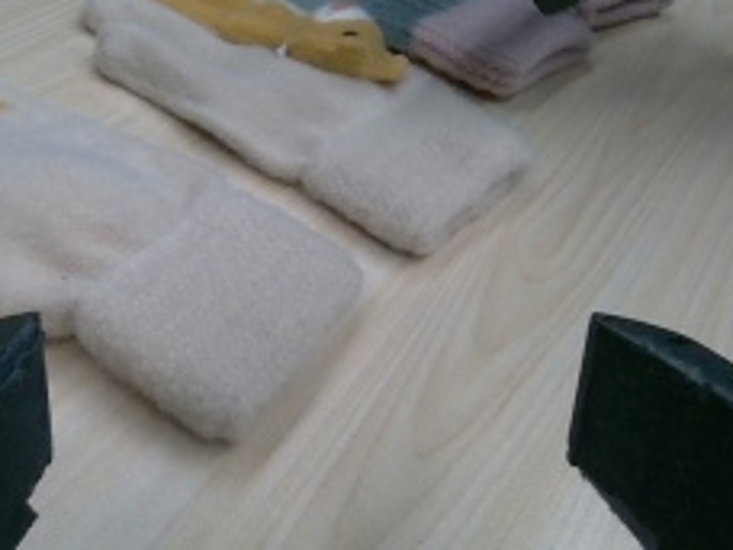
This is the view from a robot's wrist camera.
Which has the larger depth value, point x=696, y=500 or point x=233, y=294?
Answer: Point x=233, y=294, it's more distant.
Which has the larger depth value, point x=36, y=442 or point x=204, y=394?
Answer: Point x=204, y=394, it's more distant.
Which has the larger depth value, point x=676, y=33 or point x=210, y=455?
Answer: Point x=676, y=33, it's more distant.
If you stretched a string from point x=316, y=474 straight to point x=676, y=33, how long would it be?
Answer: Just about 0.320 m.
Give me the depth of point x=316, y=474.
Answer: It's about 0.172 m away.
